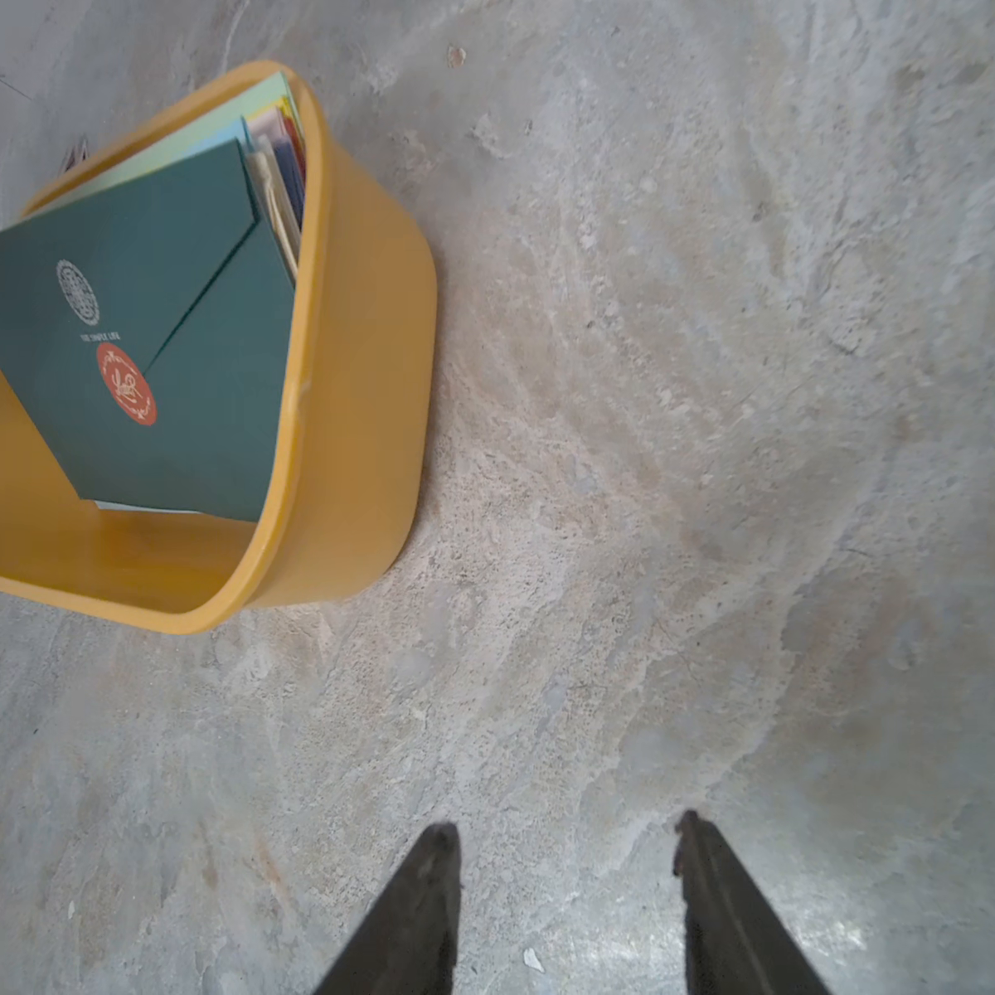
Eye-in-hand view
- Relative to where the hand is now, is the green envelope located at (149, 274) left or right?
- Easy: left.
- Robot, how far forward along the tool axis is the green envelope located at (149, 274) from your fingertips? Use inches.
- Something like 5.3 inches.
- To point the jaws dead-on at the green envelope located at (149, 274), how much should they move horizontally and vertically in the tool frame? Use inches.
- You'd move 5.5 inches left and 3.0 inches up.
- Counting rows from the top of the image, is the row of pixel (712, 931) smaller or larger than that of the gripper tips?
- The row number is larger for pixel (712, 931).
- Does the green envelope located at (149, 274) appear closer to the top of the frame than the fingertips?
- Yes.
